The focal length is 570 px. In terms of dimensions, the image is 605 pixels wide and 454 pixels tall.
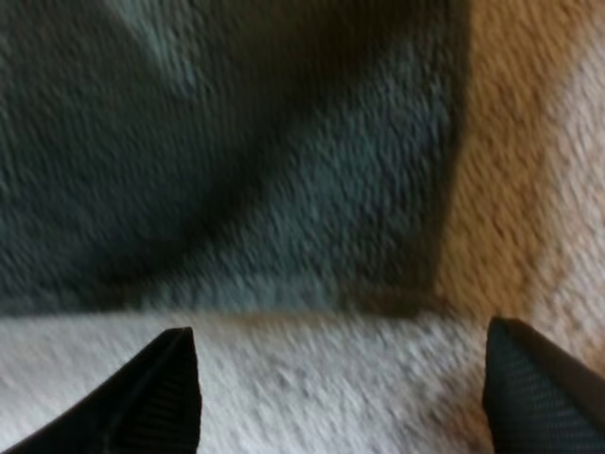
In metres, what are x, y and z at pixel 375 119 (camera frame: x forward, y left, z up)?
(0.134, -0.015, 0.027)

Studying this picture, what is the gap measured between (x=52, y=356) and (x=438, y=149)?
0.409 ft

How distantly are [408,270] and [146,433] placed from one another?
3.00 inches

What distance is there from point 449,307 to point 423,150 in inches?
1.48

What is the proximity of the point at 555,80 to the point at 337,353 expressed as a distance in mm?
83

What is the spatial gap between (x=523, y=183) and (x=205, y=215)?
7.7cm

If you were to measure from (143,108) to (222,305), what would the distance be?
54 millimetres

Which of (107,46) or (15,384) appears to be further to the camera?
(15,384)

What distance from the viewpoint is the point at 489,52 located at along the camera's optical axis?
0.461 ft

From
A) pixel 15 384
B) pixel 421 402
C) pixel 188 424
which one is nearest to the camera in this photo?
pixel 188 424

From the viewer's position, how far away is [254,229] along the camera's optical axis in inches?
5.70

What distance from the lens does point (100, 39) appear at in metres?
0.130

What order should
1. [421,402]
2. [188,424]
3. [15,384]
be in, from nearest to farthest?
1. [188,424]
2. [421,402]
3. [15,384]

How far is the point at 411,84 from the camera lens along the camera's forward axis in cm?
13.2

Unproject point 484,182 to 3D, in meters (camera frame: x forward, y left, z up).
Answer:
(0.137, -0.042, 0.013)

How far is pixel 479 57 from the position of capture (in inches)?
5.51

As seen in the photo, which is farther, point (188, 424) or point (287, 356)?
point (287, 356)

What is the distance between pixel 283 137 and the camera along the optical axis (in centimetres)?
13.6

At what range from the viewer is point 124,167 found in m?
0.139

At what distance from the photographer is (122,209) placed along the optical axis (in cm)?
14.4

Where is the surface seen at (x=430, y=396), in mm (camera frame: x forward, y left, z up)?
(136, -28, -38)

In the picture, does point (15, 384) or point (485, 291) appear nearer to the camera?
point (485, 291)

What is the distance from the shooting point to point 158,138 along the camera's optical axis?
0.447 ft
